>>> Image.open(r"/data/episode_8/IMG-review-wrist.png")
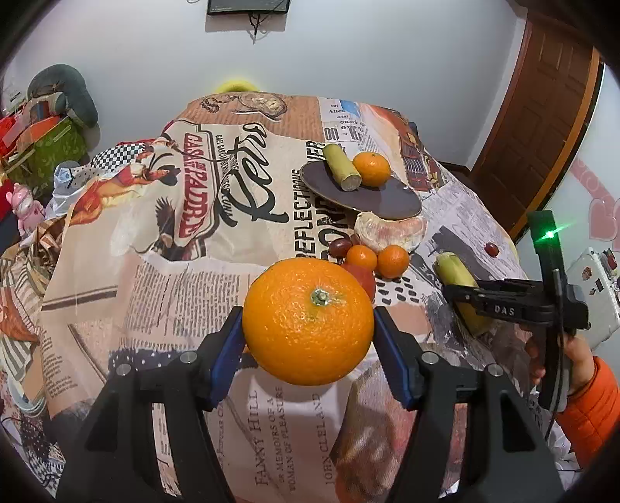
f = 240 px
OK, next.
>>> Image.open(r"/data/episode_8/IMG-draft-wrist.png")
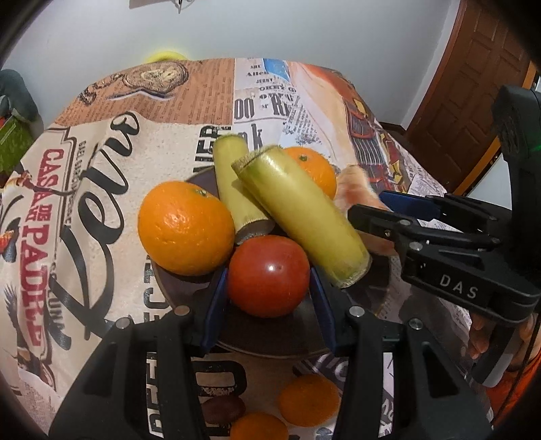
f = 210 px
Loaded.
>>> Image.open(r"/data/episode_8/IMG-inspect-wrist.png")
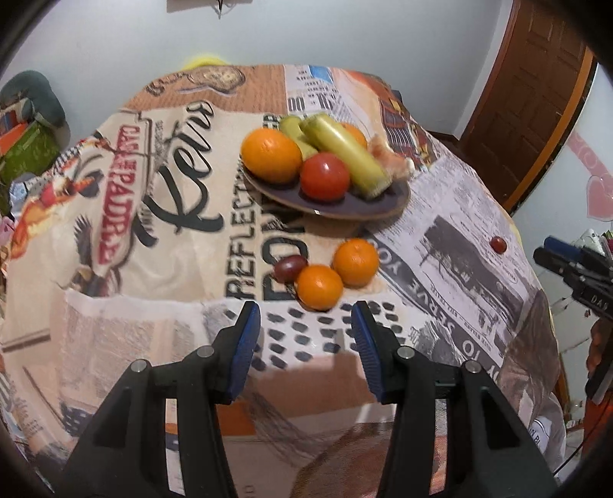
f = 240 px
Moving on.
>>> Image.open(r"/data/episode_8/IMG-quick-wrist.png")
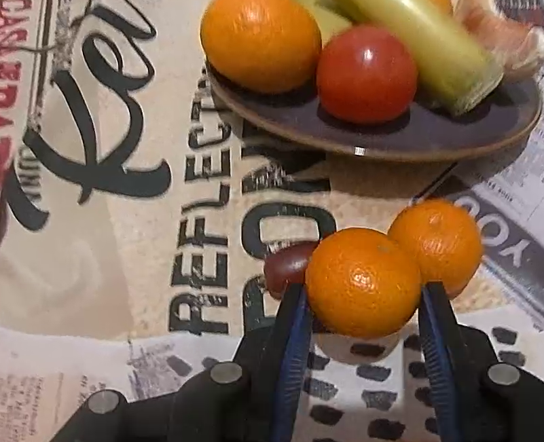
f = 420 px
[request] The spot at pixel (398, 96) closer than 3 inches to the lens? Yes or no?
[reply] No
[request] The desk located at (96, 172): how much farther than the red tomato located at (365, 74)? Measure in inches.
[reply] Approximately 1.0 inches
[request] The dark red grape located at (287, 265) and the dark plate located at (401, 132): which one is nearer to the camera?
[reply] The dark red grape
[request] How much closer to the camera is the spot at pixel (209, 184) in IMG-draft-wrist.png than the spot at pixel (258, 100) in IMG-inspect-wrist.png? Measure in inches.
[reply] 7.6 inches
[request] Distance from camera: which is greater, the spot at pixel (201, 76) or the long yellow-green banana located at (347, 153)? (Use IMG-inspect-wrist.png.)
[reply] The spot at pixel (201, 76)
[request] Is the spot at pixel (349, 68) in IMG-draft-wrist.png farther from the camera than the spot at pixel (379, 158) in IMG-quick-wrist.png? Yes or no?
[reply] Yes
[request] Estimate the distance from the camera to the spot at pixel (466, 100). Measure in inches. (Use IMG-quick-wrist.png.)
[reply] Approximately 7.1 inches
